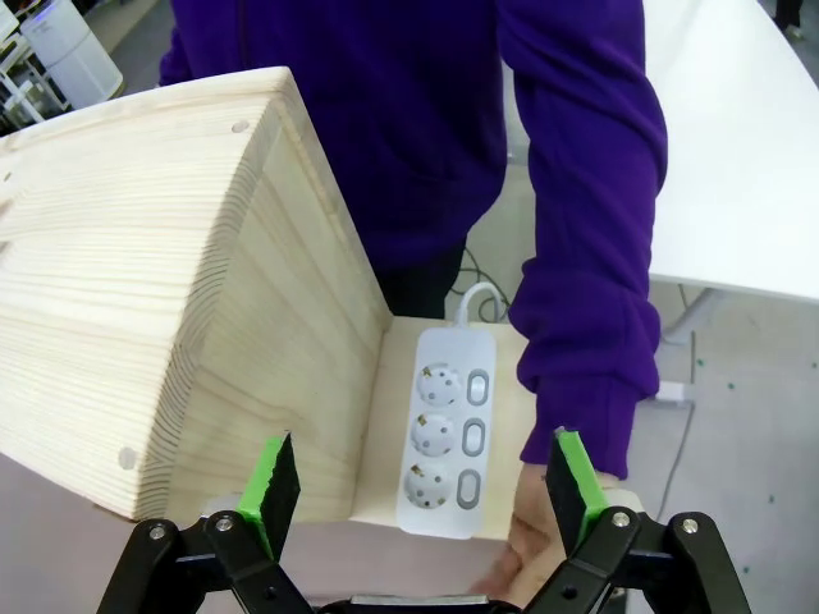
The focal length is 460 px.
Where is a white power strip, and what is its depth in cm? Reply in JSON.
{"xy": [442, 486], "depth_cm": 34.8}
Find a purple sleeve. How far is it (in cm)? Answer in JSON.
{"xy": [586, 319], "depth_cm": 26.8}
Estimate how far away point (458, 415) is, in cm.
37.2
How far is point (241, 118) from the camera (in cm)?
18.2
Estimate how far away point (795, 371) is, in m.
1.215
